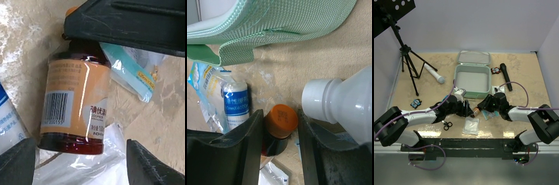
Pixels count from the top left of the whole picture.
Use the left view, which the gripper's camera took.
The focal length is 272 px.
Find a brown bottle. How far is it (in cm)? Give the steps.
Location: (74, 106)
Endpoints: (70, 153), (82, 39)
Apparent size = √((82 - 70)² + (153 - 39)²) = 115 px
Physical size ≈ 7.5 cm
Depth = focal length · physical size / apparent size = 272 · 7.5 / 115 = 17.7 cm
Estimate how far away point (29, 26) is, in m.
0.20
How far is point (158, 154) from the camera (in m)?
0.27
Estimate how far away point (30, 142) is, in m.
0.14
